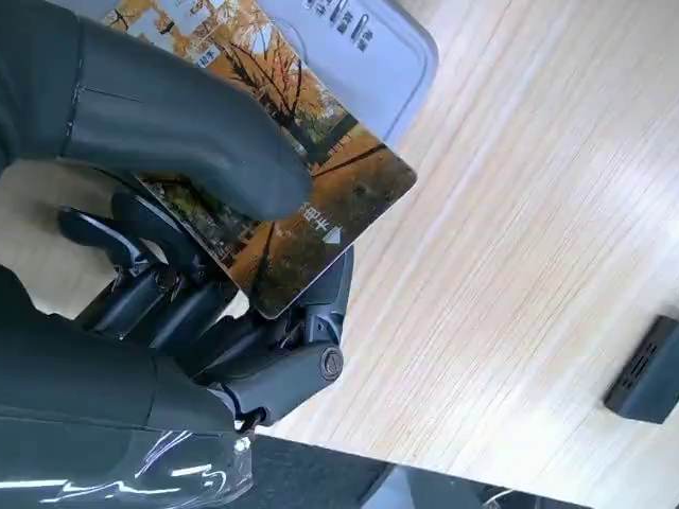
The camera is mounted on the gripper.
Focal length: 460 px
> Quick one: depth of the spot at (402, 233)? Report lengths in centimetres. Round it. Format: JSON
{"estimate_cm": 22}
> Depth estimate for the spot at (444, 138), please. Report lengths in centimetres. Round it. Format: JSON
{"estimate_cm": 21}
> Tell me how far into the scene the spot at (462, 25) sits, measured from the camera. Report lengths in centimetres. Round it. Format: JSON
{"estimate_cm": 19}
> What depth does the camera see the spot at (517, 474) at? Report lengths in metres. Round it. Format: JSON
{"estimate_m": 0.32}
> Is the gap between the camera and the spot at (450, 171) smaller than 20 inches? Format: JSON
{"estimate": true}
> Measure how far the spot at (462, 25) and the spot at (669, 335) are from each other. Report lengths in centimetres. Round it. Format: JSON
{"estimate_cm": 24}
